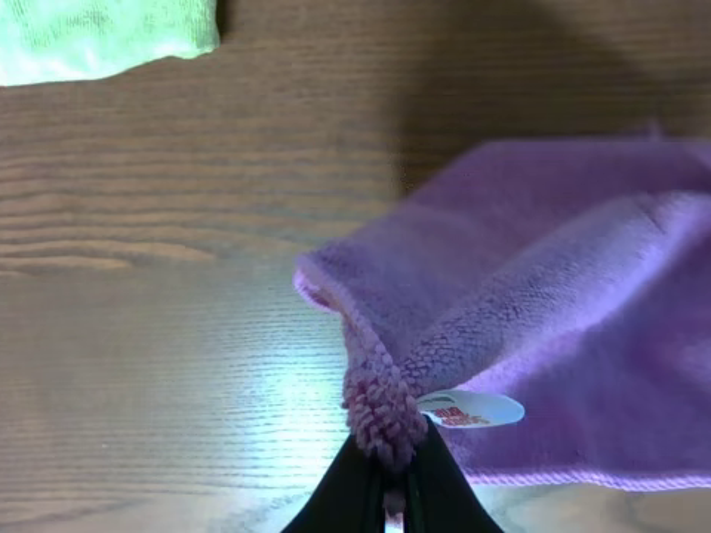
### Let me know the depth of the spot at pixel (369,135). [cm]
32.3

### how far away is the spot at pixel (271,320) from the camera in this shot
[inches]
13.7

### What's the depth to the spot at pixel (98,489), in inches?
15.0

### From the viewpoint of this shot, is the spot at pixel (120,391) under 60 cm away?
Yes

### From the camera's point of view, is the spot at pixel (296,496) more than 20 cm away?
Yes

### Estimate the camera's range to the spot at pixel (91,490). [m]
0.381

